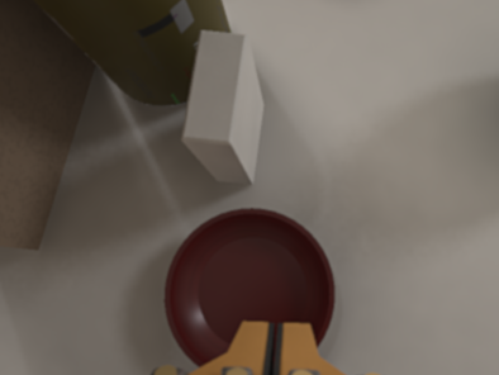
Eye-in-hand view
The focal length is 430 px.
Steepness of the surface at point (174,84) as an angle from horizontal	90 deg
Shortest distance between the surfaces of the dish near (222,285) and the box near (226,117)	11 mm
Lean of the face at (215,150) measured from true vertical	0 deg
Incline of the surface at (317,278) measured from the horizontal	47 deg
